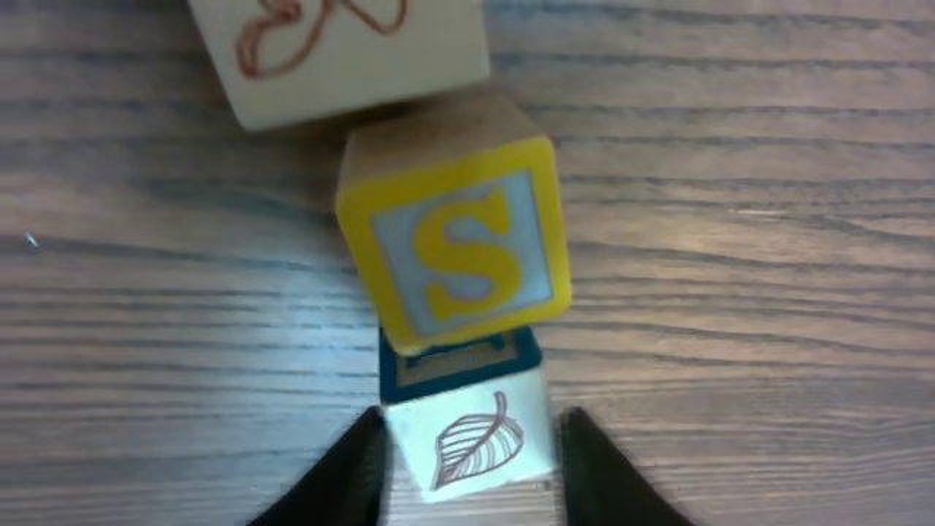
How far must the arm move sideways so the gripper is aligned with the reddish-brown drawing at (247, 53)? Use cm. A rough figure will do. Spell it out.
Left by two centimetres.
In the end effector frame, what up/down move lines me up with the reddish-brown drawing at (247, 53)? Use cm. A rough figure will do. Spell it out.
Up by seven centimetres.
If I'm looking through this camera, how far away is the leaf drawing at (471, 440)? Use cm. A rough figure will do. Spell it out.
Nine centimetres.
